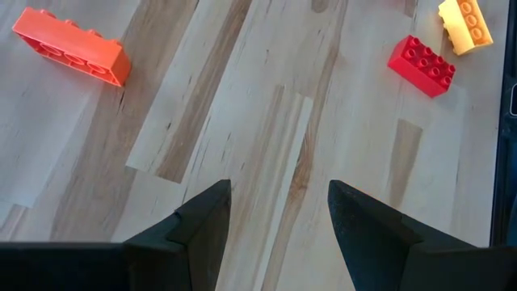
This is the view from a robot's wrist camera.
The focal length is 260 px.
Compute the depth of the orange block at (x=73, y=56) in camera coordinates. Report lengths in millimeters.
~188 mm

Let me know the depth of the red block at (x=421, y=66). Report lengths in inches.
~10.3 in

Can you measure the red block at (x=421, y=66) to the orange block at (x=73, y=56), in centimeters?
~30.7 cm

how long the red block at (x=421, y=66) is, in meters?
~0.067 m

